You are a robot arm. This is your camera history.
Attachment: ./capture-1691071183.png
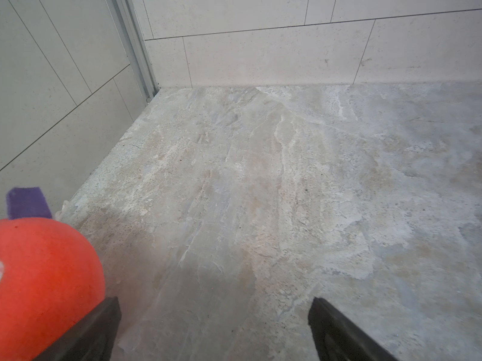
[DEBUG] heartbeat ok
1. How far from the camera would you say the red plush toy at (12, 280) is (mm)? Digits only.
76
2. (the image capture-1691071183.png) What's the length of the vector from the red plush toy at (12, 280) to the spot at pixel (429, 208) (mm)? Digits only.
293
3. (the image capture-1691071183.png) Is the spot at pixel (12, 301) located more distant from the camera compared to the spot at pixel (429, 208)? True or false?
False.
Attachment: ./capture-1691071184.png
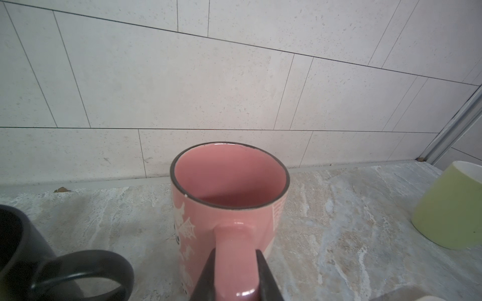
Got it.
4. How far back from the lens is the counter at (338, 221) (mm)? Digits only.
257
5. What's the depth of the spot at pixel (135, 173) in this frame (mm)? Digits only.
286
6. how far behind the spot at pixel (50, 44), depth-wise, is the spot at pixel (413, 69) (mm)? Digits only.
158
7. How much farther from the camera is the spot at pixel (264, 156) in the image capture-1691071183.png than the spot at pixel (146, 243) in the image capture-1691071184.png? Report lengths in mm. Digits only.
63
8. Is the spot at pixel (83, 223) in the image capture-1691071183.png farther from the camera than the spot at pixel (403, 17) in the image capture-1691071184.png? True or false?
False.
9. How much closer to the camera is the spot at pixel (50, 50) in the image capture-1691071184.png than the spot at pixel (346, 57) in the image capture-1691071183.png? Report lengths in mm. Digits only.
190
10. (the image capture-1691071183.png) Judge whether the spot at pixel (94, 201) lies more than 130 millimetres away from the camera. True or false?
True.
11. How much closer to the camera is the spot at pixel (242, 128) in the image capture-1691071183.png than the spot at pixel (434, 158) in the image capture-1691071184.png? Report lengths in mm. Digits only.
209
